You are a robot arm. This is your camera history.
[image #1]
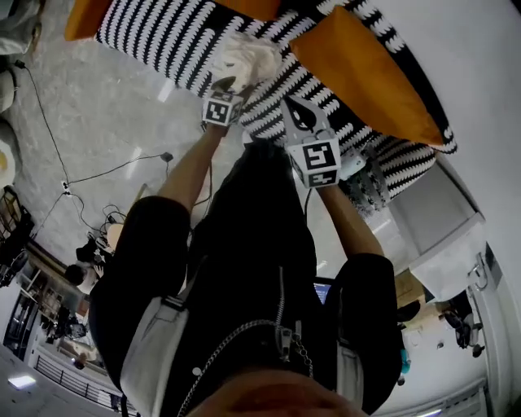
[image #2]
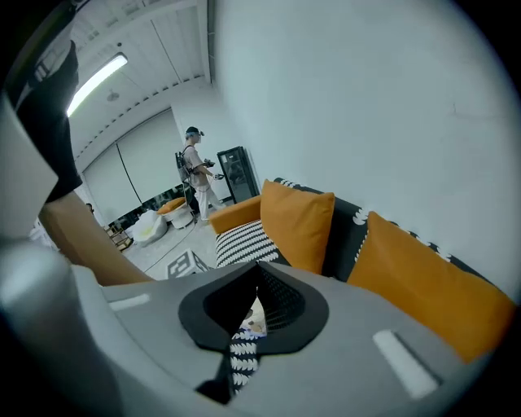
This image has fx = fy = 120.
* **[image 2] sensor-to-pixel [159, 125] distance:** 2.12 metres.
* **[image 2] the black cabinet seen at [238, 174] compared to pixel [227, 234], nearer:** Pixel [227, 234].
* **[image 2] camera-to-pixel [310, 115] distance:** 0.44 metres.
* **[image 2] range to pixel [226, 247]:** 0.86 metres.
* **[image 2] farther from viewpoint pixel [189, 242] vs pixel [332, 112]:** Pixel [189, 242].
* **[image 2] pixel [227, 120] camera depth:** 2.34 metres.
